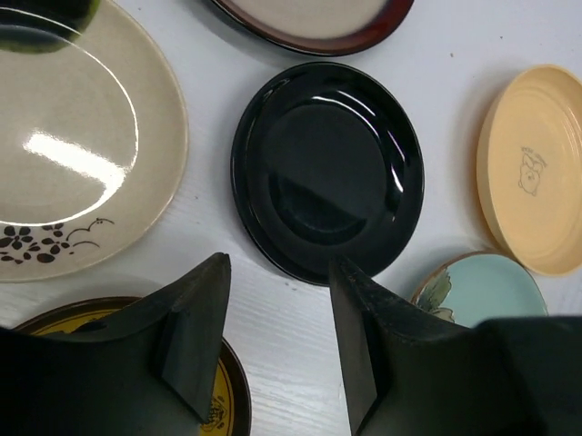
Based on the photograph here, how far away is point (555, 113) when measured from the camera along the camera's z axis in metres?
0.364

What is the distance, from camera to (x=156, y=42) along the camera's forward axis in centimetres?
20.6

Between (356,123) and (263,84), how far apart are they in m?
0.072

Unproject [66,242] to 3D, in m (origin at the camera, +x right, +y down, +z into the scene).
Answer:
(-0.116, 0.010, 0.181)

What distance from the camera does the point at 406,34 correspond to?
28.7cm

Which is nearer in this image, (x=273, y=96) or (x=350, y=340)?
(x=350, y=340)

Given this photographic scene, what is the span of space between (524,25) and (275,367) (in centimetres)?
40.0

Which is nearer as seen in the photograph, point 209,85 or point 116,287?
point 116,287

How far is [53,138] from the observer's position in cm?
18.2

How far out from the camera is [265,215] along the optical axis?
223mm

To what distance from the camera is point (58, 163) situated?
0.183 metres

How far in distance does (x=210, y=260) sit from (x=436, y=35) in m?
0.284

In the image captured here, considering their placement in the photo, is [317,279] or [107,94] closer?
[107,94]

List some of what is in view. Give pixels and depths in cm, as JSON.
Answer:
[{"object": "black plate", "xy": [327, 168], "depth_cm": 24.8}]

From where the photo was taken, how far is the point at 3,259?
170 mm

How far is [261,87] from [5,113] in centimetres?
13.3

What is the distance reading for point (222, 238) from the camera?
221 mm

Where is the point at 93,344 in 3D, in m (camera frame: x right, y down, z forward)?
(-0.030, 0.018, 0.052)
